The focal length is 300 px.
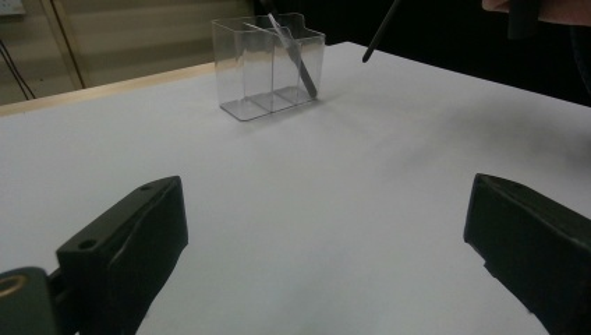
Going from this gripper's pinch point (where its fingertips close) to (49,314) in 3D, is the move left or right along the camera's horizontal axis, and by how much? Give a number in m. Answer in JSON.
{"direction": "left", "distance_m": 0.049}

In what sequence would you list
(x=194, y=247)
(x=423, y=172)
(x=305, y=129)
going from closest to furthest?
1. (x=194, y=247)
2. (x=423, y=172)
3. (x=305, y=129)

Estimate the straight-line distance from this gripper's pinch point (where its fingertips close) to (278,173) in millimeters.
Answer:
170

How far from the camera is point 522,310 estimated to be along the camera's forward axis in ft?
0.609

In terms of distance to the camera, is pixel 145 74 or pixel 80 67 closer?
pixel 80 67

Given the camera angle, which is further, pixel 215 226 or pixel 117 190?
pixel 117 190

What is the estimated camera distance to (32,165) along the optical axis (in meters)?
0.267

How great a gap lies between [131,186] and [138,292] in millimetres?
212

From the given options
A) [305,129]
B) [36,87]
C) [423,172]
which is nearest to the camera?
[423,172]

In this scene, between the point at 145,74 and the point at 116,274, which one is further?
the point at 145,74

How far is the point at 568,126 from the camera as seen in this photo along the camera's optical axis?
40.2cm

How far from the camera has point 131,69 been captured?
140.7 centimetres

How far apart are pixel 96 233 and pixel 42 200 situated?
9.15 inches

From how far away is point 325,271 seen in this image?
0.655ft

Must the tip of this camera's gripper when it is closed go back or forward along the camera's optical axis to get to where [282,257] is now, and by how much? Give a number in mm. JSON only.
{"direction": "forward", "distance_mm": 93}

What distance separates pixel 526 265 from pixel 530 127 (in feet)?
1.370

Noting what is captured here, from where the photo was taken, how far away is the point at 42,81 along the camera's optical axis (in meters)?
1.184

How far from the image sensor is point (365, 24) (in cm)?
115.4

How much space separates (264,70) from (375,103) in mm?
172

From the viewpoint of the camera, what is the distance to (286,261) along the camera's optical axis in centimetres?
20.4

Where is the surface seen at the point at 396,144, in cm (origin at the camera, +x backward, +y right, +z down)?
(-33.8, 11.2, -2.6)

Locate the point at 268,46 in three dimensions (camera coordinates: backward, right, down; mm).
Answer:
(-324, -30, -130)

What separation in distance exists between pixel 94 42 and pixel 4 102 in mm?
393

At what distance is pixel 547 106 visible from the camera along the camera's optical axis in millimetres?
453

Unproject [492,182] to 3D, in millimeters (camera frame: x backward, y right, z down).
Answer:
(-81, 53, 4)

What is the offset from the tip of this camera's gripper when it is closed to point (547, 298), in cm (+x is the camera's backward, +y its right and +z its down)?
(4.8, 4.5, 2.1)

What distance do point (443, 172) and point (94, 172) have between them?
32.7 centimetres
